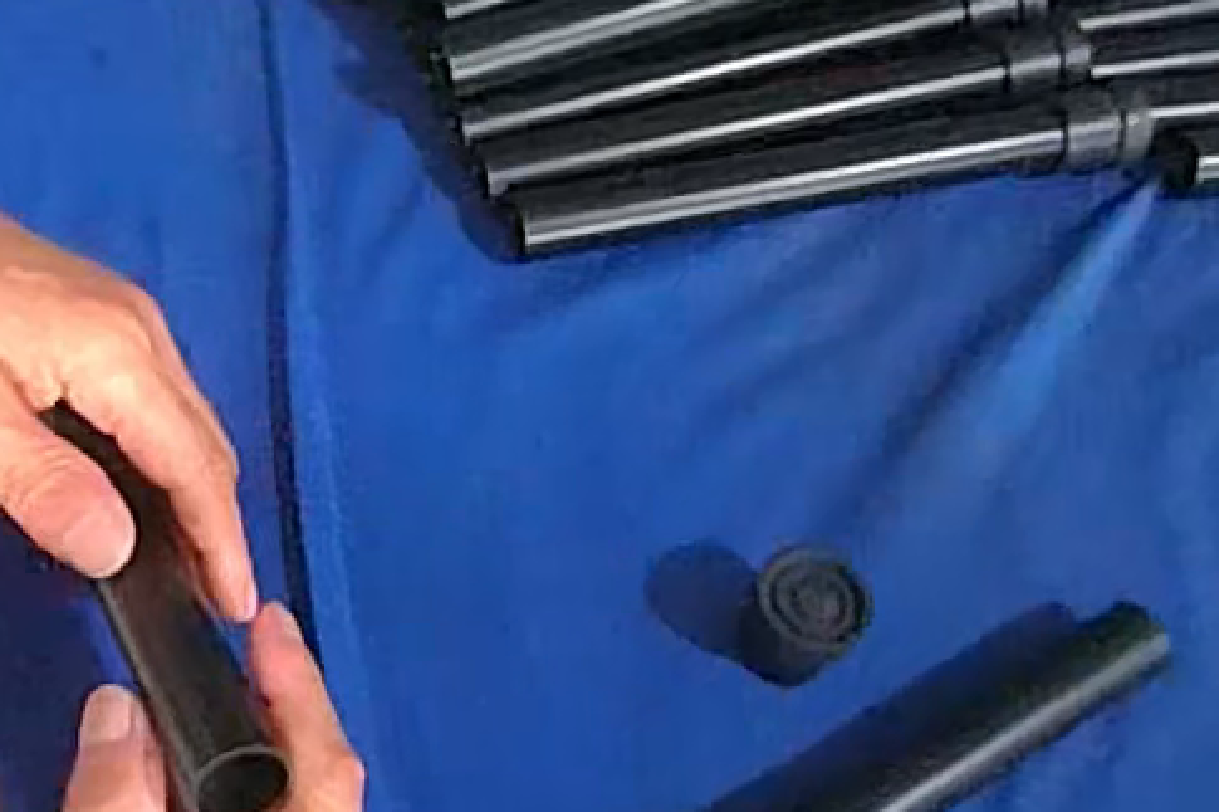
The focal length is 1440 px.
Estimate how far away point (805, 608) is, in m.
0.427
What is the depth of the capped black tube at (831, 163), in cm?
54.6
